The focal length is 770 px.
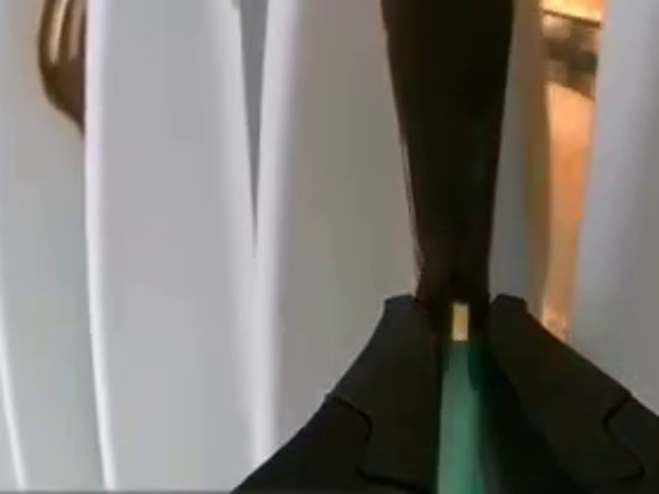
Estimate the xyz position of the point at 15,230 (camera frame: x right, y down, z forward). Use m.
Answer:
(-0.082, -0.005, 0.208)

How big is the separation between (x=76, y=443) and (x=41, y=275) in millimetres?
56

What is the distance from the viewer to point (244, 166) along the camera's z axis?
0.544ft

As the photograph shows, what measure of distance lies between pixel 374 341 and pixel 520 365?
1.7cm

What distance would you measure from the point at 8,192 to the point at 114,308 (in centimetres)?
5.8

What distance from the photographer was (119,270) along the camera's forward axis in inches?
6.52

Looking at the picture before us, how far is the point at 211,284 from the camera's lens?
17.0 cm

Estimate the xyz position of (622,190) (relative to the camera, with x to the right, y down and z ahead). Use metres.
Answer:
(0.038, -0.007, 0.096)

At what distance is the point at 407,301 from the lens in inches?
3.95

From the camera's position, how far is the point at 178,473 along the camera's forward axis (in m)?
0.182

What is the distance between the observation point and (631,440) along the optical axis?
0.208 feet

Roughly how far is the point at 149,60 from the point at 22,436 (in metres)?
0.129

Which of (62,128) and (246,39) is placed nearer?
(246,39)

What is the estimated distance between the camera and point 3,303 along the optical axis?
0.215 metres

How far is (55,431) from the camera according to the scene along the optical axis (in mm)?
234

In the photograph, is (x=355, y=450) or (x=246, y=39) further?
(x=246, y=39)

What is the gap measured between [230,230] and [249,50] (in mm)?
38

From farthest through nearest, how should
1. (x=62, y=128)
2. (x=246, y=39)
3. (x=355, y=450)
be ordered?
(x=62, y=128), (x=246, y=39), (x=355, y=450)

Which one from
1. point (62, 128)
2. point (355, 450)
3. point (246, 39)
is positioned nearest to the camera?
point (355, 450)

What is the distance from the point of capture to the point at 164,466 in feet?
0.593

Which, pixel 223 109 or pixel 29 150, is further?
pixel 29 150

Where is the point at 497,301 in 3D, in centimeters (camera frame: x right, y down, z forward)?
(2.2, 0.7, 9.9)

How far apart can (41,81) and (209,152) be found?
0.190 ft
